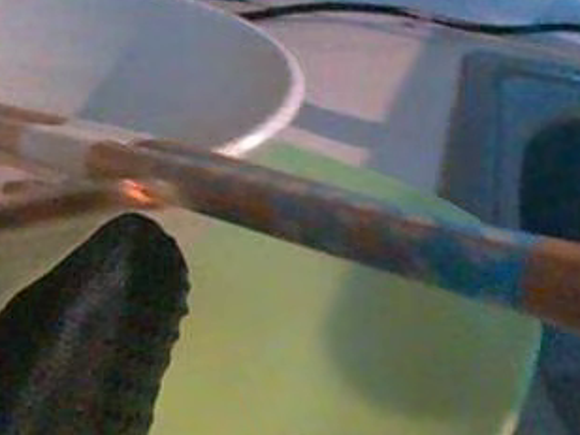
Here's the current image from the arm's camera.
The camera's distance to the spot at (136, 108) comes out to 21.7 cm.
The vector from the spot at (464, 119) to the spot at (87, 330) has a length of 31.6 cm.
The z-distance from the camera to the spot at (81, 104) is 22.1 cm.
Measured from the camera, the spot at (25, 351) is 7.1 cm away.
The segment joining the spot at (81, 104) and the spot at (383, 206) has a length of 13.6 cm.
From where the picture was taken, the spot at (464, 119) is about 36.8 cm away.
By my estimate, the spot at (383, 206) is 11.1 cm from the camera.
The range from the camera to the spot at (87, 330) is 7.6 cm.
